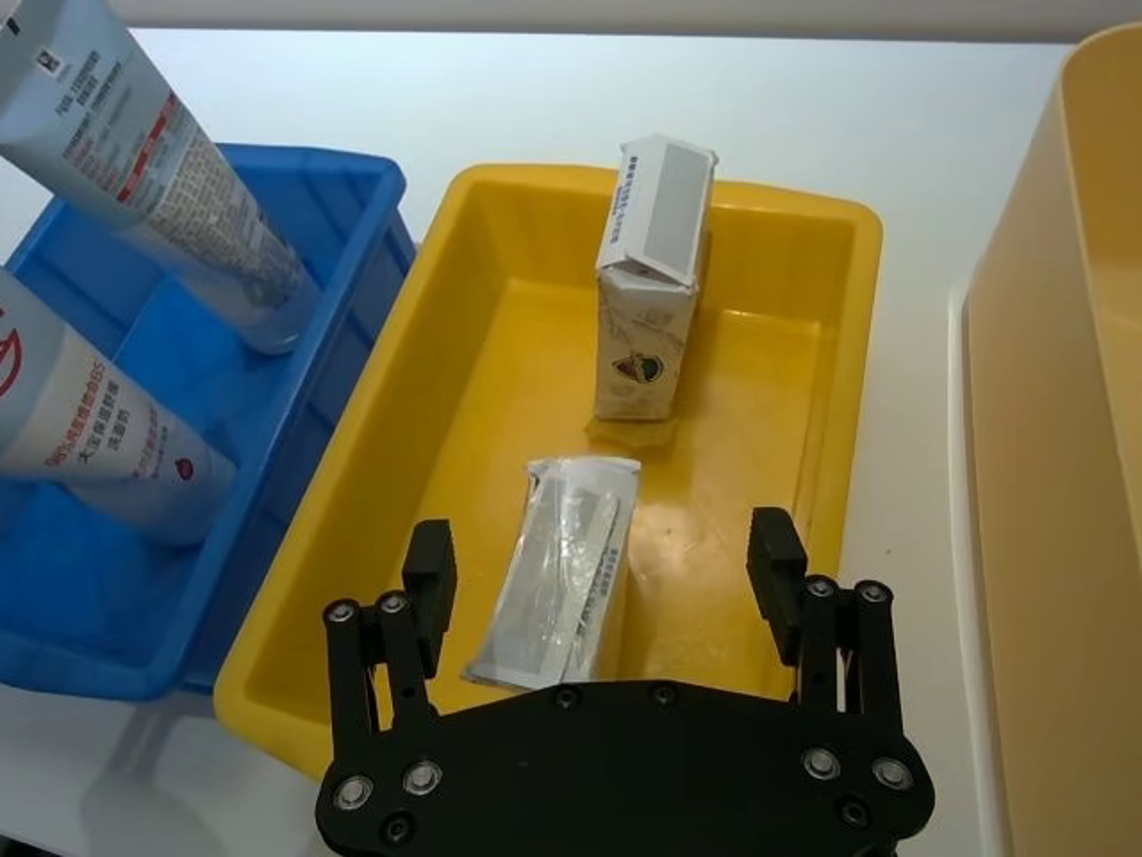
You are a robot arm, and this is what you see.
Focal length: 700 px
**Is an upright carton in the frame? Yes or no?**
yes

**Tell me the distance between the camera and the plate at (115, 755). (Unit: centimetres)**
plate not visible

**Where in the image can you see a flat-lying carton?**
(557, 579)

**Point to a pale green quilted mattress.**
not in view

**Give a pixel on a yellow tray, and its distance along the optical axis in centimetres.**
(839, 357), 24.3 cm

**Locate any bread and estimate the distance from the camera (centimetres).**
not visible

